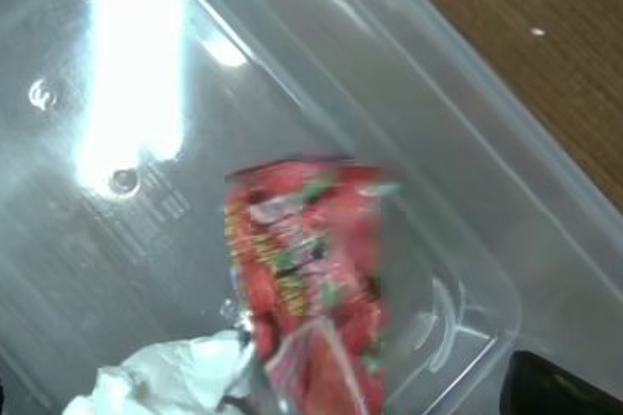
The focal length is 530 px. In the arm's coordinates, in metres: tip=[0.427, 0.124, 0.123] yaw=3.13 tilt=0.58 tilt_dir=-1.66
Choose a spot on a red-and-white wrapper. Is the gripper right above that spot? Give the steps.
Red-and-white wrapper: pixel (308, 308)
Spot straight below the gripper: (236, 319)
Offset right in the image ≈ 0.025 m
Offset up in the image ≈ 0.004 m
Image right, in the arm's axes = (cos(yaw), sin(yaw)) = (cos(3.13), sin(3.13)) = (-1.000, 0.012)
Image up, in the arm's axes = (-sin(yaw), cos(yaw)) = (-0.012, -1.000)
Move = offset right · image right + offset up · image up = 0.025 · (-1.000, 0.012) + 0.004 · (-0.012, -1.000) = (-0.025, -0.004) m
Target = tip + move = (0.427, 0.124) + (-0.025, -0.004) = (0.402, 0.120) m
Distance to move = √((-0.025)² + (-0.004)²) = 0.025 m
Lined up (within 0.02 m)? 0.025 ≥ 0.02, so no
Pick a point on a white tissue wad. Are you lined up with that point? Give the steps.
White tissue wad: pixel (161, 412)
Spot straight below the gripper: (236, 319)
Offset right in the image ≈ -0.025 m
Offset up in the image ≈ -0.029 m
Image right, in the arm's axes = (cos(yaw), sin(yaw)) = (cos(3.13), sin(3.13)) = (-1.000, 0.012)
Image up, in the arm's axes = (-sin(yaw), cos(yaw)) = (-0.012, -1.000)
Move = offset right · image right + offset up · image up = -0.025 · (-1.000, 0.012) + (-0.029) · (-0.012, -1.000) = (0.025, 0.029) m
Target = tip + move = (0.427, 0.124) + (0.025, 0.029) = (0.452, 0.153) m
Distance to move = √(0.025² + 0.029²) = 0.038 m
Lined up (within 0.02 m)? 0.038 ≥ 0.02, so no
